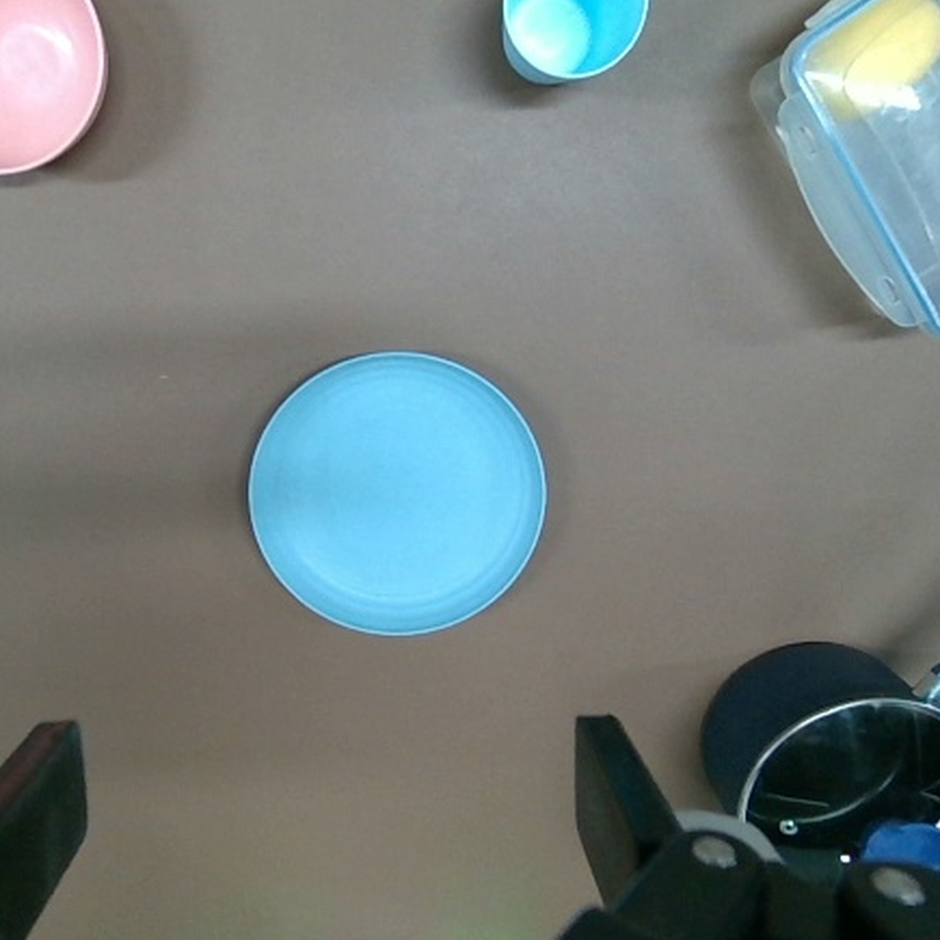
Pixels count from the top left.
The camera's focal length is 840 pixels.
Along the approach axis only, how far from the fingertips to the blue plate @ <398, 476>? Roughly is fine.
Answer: Along where the gripper points, the separation between its tips and the blue plate @ <398, 476> is 0.42 m.
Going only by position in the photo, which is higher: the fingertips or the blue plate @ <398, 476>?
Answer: In the photo, the blue plate @ <398, 476> appears higher than the fingertips.
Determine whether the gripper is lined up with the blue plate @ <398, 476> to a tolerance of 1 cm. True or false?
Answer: false
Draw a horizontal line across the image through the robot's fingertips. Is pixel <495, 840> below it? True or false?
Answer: True.
